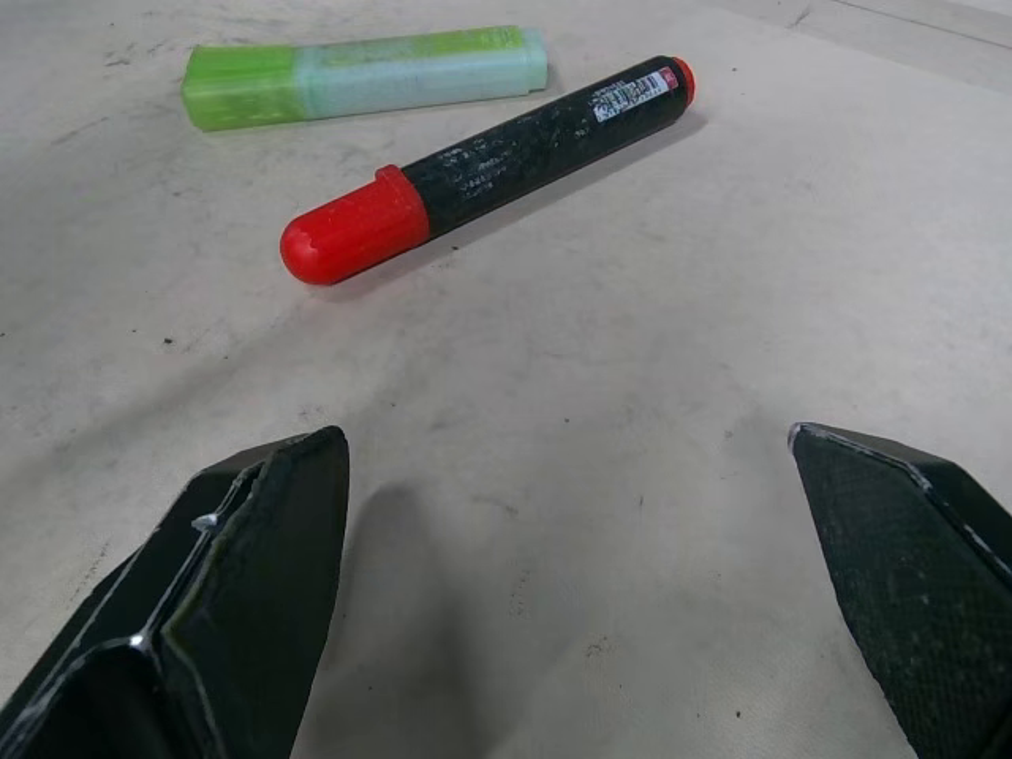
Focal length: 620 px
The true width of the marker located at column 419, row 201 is 17 mm.
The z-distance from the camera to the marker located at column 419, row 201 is 141 mm.
